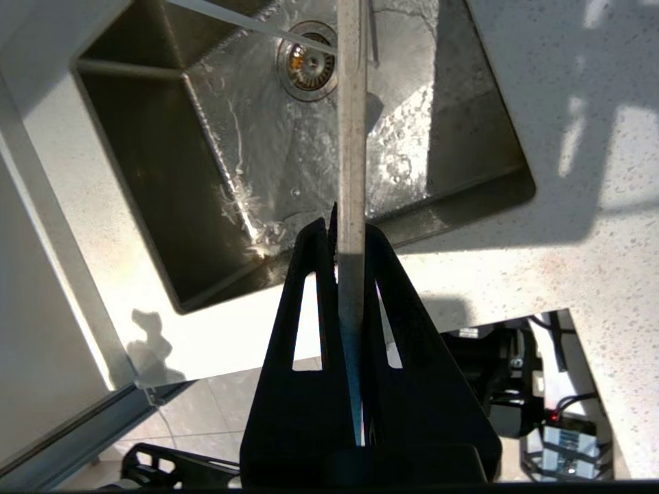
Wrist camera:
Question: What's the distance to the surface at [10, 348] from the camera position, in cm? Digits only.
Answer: 64.5

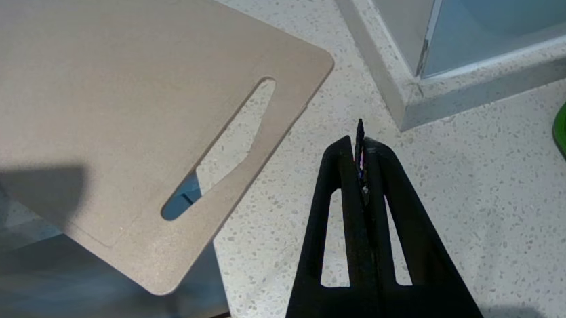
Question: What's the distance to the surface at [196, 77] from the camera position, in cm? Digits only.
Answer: 39.3

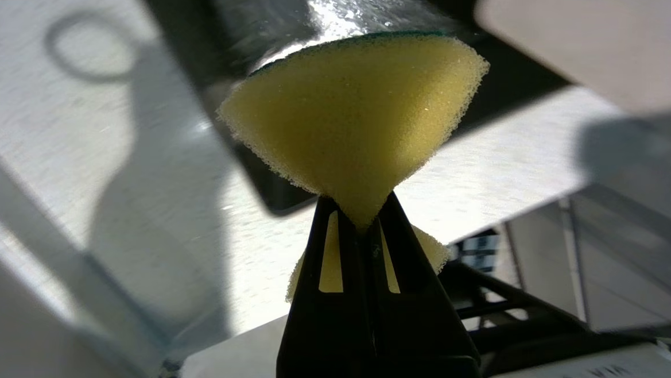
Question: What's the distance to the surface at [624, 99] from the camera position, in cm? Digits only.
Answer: 32.1

